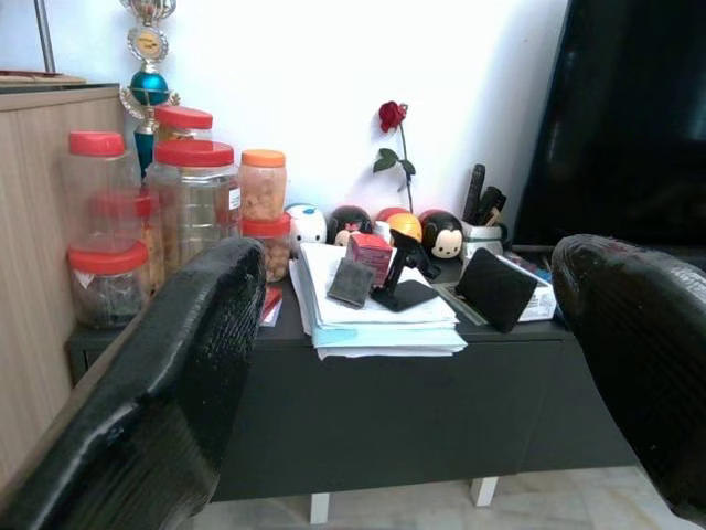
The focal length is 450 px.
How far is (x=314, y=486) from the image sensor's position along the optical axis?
797mm

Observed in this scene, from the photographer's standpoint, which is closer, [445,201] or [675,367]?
[675,367]

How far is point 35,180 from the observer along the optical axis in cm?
53.6

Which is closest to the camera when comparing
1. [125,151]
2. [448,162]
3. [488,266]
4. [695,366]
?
[695,366]

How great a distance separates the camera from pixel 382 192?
40.89 inches

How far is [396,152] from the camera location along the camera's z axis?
3.314 ft

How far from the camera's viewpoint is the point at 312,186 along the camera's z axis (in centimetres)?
100.8

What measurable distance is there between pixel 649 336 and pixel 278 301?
0.717m

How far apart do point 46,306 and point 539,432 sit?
83.1cm

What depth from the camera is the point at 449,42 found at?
93.8 centimetres

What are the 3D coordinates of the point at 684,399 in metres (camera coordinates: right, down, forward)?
(0.047, 0.020, 0.064)

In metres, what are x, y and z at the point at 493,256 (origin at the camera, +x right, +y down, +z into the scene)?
(0.258, -0.004, 0.817)

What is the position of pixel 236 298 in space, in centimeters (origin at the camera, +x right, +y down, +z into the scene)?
(-2.0, 0.7, 7.7)

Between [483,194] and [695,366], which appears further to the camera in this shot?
[483,194]

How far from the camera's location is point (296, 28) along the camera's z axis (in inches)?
34.75

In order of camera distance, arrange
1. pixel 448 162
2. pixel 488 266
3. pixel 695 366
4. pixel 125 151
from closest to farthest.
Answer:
pixel 695 366 < pixel 125 151 < pixel 488 266 < pixel 448 162

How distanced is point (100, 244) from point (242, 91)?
0.445 meters

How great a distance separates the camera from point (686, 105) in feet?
2.928

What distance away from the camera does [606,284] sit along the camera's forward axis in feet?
0.263

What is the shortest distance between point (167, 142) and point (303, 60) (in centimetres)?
38.1

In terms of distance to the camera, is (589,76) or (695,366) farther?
(589,76)

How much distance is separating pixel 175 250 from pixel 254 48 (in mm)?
452

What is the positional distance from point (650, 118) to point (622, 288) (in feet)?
3.362
